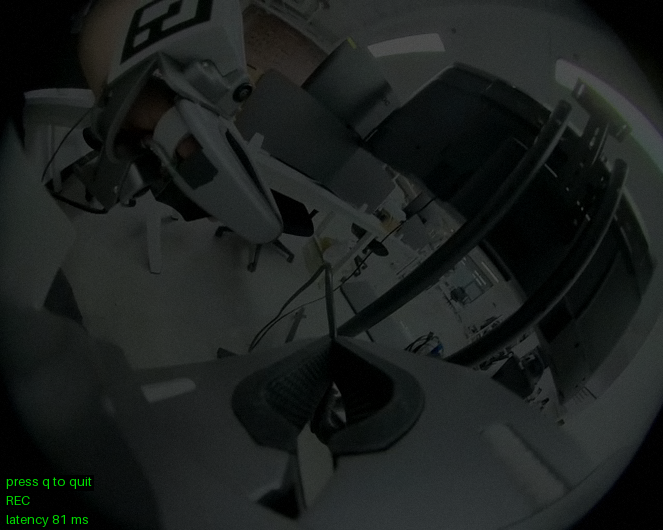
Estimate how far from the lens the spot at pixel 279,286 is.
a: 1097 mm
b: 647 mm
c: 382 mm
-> a
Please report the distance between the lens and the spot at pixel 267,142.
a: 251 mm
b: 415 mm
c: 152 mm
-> b
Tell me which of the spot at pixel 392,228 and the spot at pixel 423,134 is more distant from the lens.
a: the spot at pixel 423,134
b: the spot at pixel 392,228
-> b
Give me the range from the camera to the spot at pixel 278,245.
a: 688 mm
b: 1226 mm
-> b
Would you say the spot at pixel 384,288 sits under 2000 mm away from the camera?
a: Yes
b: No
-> b
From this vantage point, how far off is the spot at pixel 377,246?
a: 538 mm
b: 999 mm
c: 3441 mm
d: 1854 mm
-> d
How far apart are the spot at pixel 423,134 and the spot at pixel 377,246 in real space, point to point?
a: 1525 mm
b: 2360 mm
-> a
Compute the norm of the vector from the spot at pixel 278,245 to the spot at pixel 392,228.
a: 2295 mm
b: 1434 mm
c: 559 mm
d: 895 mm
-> d
